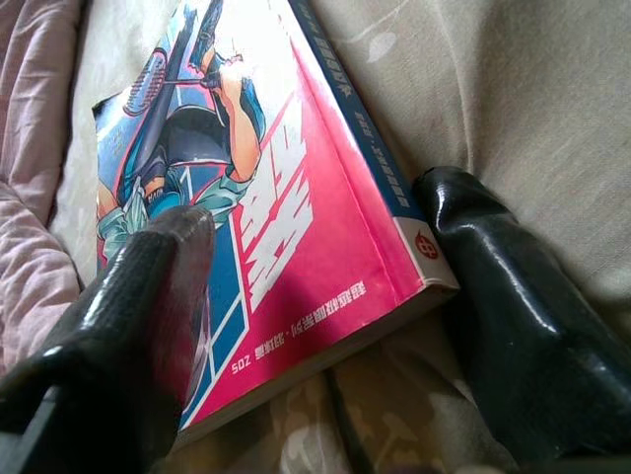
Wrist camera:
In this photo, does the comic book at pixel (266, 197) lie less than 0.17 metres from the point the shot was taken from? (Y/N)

Y.

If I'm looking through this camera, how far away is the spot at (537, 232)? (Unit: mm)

Roughly 78 millimetres.

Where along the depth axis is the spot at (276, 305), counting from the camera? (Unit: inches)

Roughly 4.2 inches.

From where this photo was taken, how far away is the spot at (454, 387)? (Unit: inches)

Roughly 3.4 inches.

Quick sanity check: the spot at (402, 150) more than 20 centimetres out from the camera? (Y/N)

N.

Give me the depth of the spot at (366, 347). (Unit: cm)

Roughly 10.1 centimetres.

